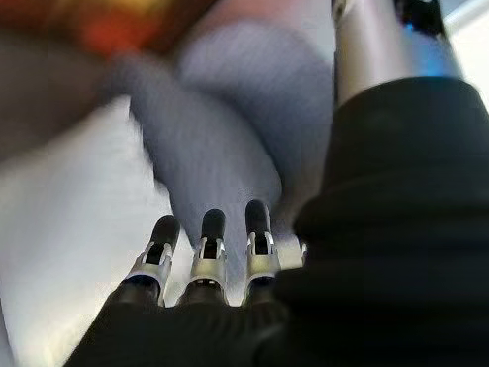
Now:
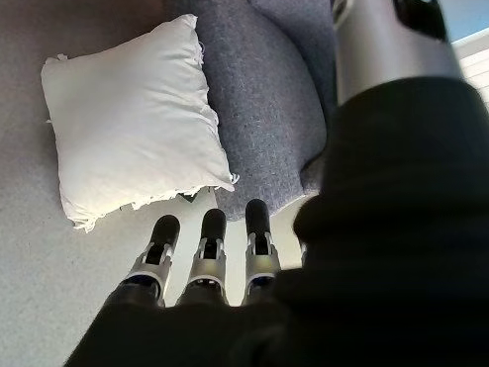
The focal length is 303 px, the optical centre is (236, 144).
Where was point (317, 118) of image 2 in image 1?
[269, 167]
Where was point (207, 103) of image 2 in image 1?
[154, 180]
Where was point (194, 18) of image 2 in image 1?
[128, 98]
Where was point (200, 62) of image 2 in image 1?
[140, 140]
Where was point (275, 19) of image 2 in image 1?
[208, 86]
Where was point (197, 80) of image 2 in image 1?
[140, 159]
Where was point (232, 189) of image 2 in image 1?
hidden
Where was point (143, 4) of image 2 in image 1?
[75, 95]
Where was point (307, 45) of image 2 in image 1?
[243, 102]
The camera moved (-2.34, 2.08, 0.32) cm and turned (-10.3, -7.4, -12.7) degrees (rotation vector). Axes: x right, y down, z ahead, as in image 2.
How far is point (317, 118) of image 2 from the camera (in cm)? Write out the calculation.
Match in image 1: (269, 167)
Lens distortion: small
Without the rotation = (269, 167) rotated by (10.3, 7.4, 12.7) degrees = (309, 124)
Shift in x = 309 − 317 = -8 px, too small to triangulate
Depth by eye ≈ 100.5 cm
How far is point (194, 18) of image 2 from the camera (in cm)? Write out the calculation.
Match in image 1: (128, 98)
Lens distortion: small
Without the rotation = (128, 98) rotated by (10.3, 7.4, 12.7) degrees = (185, 24)
Shift in x = 185 − 194 = -9 px, too small to triangulate
Depth by eye ≈ 66.7 cm
